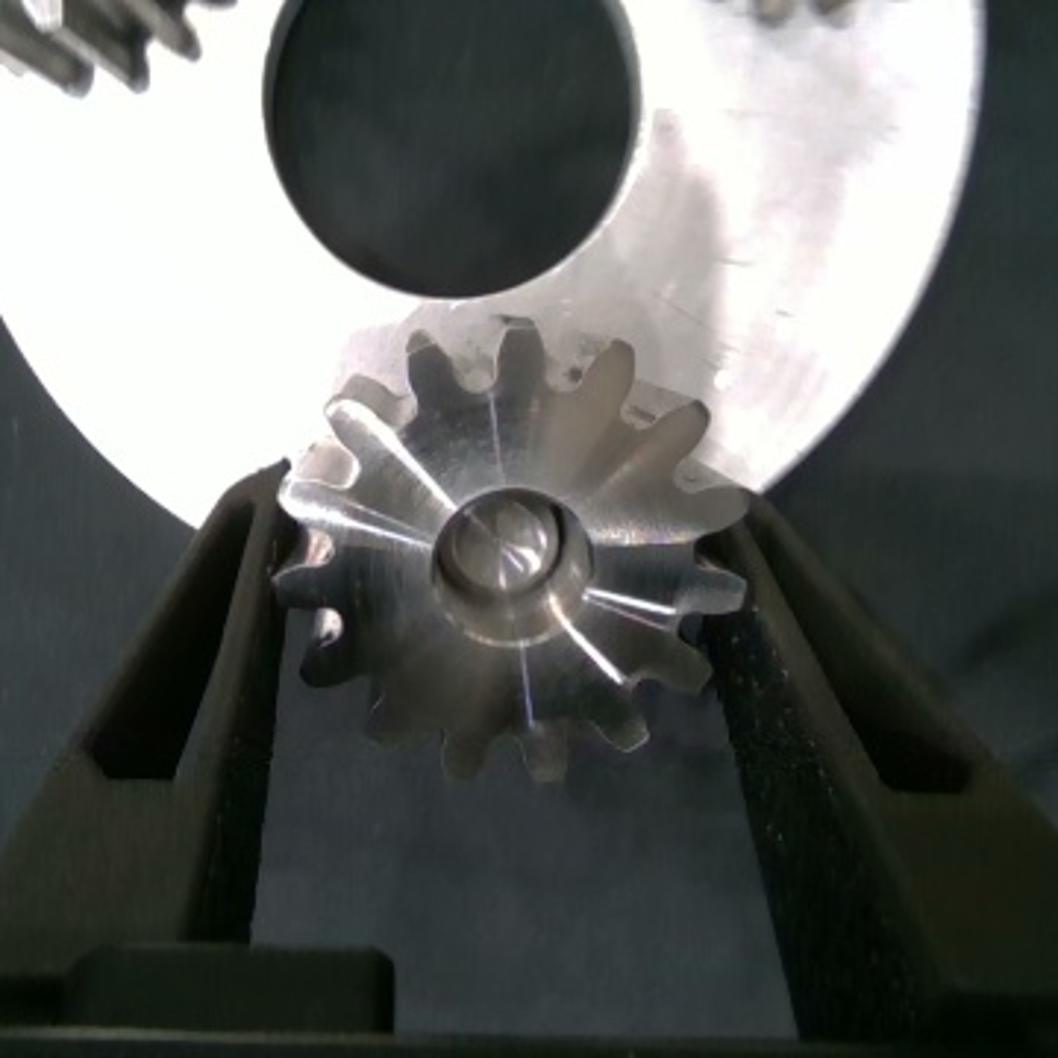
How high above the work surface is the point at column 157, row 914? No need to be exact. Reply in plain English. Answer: Its height is 9cm.
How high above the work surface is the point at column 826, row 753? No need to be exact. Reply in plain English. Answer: Its height is 7cm.
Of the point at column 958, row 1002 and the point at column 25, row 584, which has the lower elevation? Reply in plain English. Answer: It's the point at column 25, row 584.
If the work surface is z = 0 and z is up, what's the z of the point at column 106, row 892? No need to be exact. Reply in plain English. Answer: It's 9cm up.
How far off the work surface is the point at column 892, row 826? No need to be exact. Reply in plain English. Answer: It's 8cm up.
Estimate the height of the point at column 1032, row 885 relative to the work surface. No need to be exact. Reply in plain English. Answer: Its height is 8cm.
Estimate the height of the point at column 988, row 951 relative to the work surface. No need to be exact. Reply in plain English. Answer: It's 9cm up.
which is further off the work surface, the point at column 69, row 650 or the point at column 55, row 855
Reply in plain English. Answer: The point at column 55, row 855 is higher.
